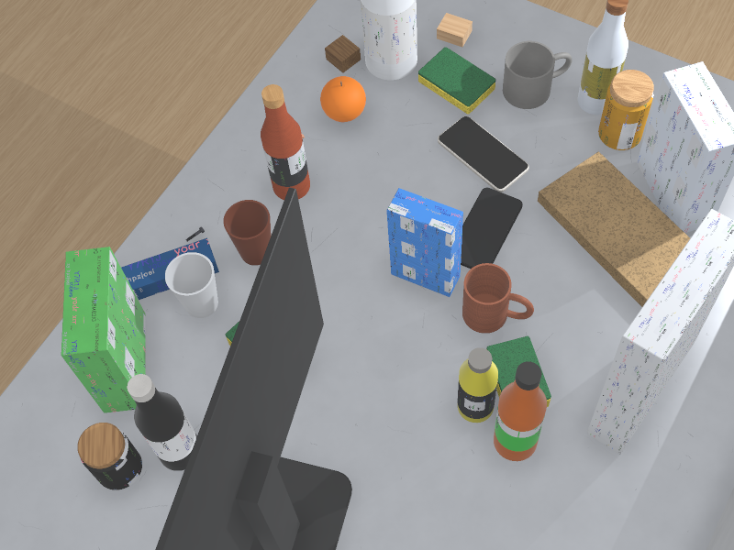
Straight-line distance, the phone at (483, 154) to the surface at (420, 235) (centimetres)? 29
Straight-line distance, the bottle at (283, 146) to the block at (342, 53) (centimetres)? 30
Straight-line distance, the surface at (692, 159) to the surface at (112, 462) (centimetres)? 88
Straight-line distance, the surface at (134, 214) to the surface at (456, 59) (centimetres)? 107
